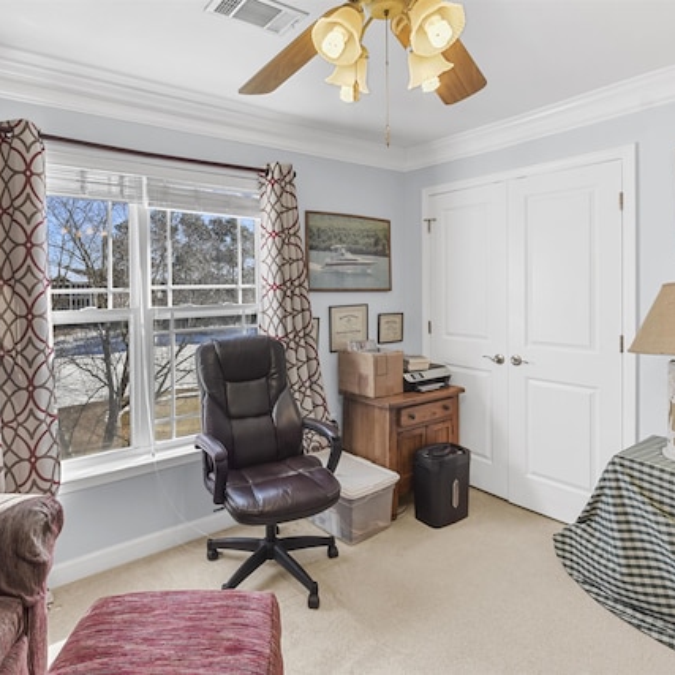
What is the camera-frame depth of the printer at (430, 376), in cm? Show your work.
Edges: (403, 383), (450, 373)
Real size across the view ≈ 32.3 cm
Size in the image = sqrt((450 - 403)^2 + (383 - 373)^2) = 48 px
Focal length ≈ 500 px
Depth = focal length * real size / size in the image = 500 * 32.3 / 48 = 336.5 cm
